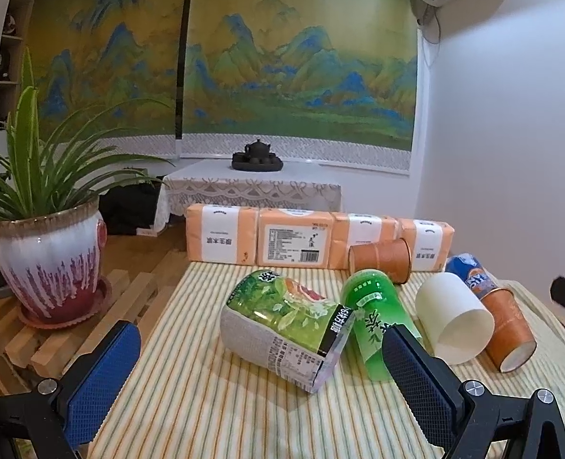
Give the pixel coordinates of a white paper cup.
454,317
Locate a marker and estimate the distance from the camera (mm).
Not in this picture
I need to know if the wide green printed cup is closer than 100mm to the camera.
No
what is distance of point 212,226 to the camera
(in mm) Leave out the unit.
443
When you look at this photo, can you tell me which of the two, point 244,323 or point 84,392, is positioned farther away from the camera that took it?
point 244,323
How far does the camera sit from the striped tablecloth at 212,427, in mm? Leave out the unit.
188
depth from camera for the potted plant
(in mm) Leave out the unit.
239
